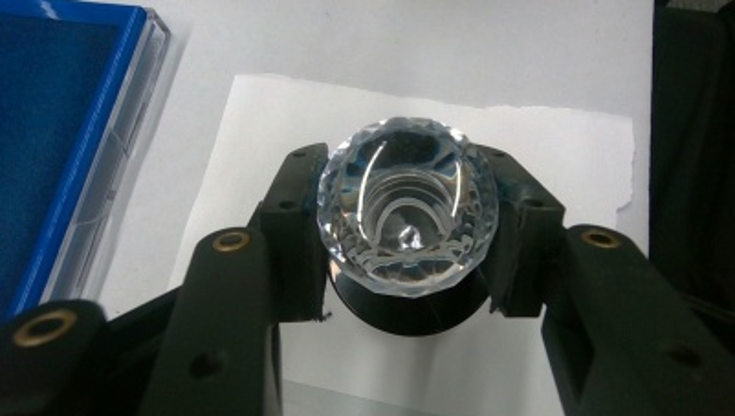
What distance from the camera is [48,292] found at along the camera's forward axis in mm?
128

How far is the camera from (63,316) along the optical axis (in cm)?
6.1

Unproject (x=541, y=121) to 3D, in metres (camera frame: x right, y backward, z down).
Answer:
(0.062, -0.141, -0.031)

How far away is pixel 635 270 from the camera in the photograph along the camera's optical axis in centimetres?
6.7

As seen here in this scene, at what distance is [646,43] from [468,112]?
0.072 meters

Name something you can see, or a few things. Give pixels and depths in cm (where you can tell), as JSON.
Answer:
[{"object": "paper slip", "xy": [556, 160], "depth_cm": 13.6}, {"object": "crystal-topped stamp", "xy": [407, 209]}]

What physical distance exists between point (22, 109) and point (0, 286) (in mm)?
63

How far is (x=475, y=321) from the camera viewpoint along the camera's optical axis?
0.413ft

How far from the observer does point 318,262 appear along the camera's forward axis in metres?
0.087

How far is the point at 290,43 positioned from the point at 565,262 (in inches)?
5.23

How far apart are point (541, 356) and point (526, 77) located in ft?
0.319

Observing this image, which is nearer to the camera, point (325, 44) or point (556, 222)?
point (556, 222)

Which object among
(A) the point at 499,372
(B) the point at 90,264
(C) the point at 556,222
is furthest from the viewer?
(B) the point at 90,264

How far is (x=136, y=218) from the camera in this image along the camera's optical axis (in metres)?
0.146

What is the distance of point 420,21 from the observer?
0.156 m

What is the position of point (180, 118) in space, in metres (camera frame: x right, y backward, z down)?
(-0.072, -0.155, -0.035)

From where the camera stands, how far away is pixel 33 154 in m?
0.139

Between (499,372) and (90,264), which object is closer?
(499,372)
